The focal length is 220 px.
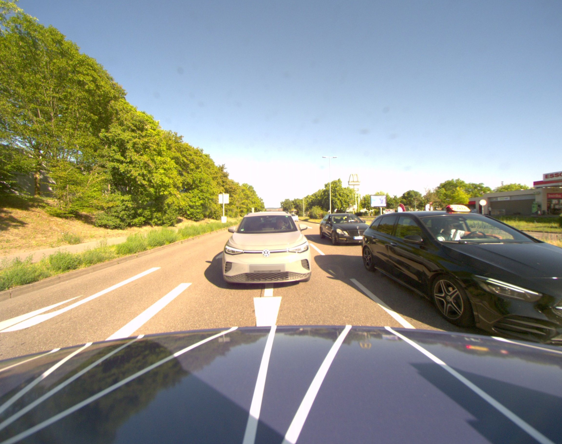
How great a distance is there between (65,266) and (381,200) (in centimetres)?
5666

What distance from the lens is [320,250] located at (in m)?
9.72

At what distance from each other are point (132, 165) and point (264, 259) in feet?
44.5

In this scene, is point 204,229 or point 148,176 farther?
point 204,229

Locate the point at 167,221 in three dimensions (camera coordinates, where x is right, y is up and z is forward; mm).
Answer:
(-10544, 107, 20126)

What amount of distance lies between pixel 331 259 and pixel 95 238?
504 inches

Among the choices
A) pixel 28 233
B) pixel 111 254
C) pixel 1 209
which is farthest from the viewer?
pixel 1 209

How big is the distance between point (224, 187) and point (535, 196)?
54.0m

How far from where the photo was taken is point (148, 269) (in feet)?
23.5

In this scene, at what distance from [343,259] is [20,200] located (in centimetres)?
1601

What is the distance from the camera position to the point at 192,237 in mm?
14680

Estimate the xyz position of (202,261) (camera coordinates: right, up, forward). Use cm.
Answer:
(-293, -145, 812)

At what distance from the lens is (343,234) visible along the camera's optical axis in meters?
9.94

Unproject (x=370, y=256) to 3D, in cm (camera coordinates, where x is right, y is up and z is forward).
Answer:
(221, -85, 559)

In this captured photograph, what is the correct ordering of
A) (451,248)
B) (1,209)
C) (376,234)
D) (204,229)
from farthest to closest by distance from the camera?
1. (204,229)
2. (1,209)
3. (376,234)
4. (451,248)

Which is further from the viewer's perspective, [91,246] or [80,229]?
[80,229]

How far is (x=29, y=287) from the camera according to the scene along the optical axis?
483cm

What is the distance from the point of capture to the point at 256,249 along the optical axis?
4.45 meters

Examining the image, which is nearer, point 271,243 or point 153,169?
point 271,243

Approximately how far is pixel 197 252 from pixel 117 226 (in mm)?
8088

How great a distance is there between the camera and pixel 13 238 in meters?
9.14

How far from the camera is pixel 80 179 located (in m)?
15.8

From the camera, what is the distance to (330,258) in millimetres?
8014
